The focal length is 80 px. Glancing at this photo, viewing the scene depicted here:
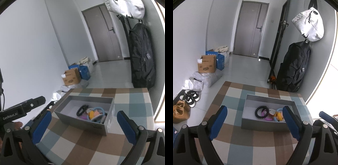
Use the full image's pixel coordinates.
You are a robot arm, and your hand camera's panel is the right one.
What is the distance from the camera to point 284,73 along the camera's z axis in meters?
0.60

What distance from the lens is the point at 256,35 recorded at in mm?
2124

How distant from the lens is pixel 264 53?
242.3 cm

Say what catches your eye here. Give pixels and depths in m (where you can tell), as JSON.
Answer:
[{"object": "light blue ring", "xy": [277, 110]}, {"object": "door", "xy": [251, 27], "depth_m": 1.988}, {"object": "checkered table", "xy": [234, 128], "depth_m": 0.201}, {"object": "white bag", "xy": [310, 24]}, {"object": "grey open box", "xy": [268, 99], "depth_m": 0.265}, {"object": "pink ring", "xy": [268, 119]}]

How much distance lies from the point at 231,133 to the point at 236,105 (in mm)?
115

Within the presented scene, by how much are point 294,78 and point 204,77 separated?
3.417ft

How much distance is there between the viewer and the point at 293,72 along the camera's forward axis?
0.52 metres

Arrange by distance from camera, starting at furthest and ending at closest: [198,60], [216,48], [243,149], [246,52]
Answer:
[246,52]
[216,48]
[198,60]
[243,149]

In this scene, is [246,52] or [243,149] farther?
[246,52]

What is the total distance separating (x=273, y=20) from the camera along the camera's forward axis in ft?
5.89

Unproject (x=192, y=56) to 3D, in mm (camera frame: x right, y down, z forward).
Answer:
(-852, -372, 769)

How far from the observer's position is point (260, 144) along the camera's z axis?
0.559 feet

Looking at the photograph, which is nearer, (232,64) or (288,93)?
(288,93)

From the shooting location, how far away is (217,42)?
1371mm

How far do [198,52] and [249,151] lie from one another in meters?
1.26

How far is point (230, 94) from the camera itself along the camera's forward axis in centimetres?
32.5

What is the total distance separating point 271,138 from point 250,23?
263.7cm

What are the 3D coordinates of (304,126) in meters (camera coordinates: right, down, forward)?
(0.052, 0.045, 0.060)
